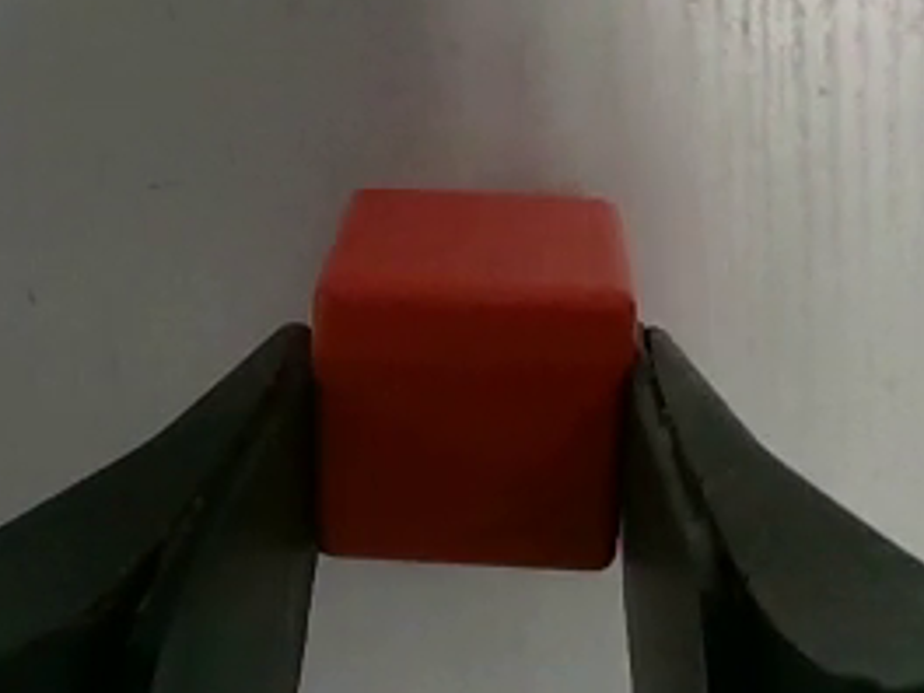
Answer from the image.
Q1. How wide is the red block, for grasping purposes? (Unit: cm)
A1. 2.9

